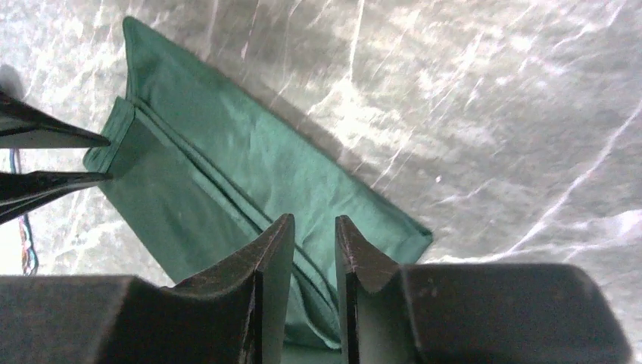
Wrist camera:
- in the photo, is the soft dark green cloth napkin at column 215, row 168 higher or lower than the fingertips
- Higher
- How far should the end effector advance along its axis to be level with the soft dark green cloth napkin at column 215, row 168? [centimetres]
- Approximately 7.4 cm
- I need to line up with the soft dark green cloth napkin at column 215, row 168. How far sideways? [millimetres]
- 74 mm to the left
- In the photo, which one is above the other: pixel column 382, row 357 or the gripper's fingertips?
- The gripper's fingertips
